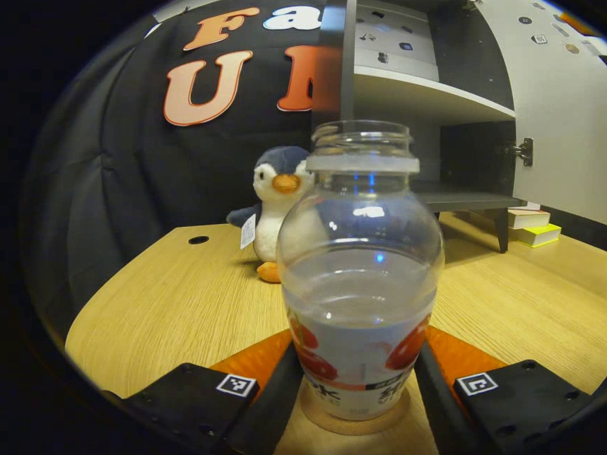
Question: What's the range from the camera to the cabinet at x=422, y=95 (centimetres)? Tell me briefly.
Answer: Somewhere near 25.1 cm.

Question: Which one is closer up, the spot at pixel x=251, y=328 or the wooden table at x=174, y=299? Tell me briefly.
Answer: Closer: the spot at pixel x=251, y=328

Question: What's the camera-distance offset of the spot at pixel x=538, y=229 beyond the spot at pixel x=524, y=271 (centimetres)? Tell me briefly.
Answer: Approximately 6.7 cm.

